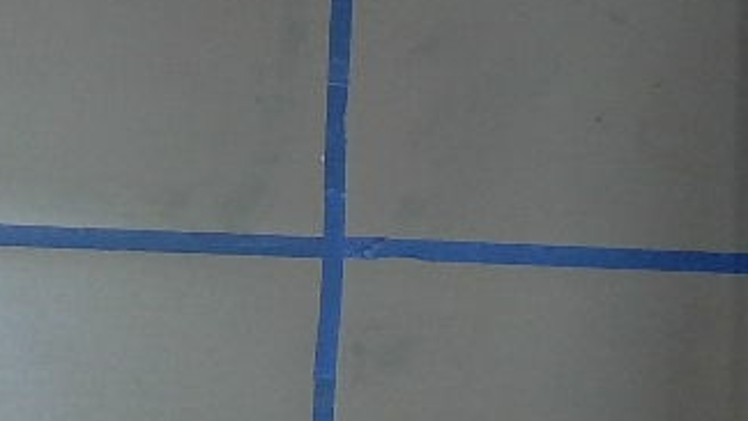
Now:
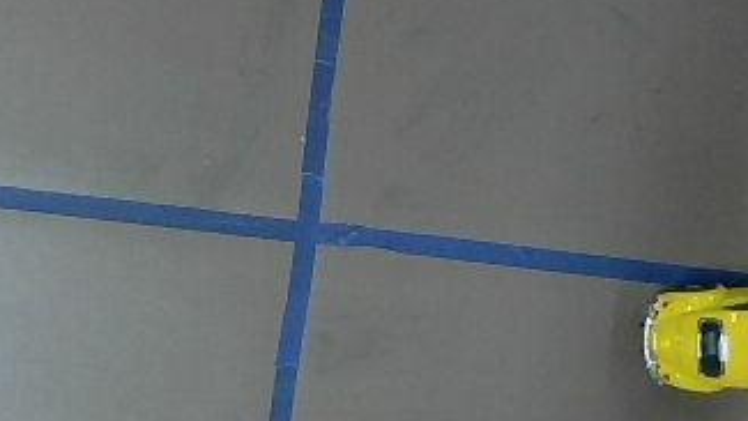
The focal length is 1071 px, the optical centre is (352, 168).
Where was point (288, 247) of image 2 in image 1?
[317, 263]
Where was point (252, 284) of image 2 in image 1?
[284, 301]
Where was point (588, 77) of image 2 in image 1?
[589, 78]
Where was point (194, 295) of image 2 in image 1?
[230, 317]
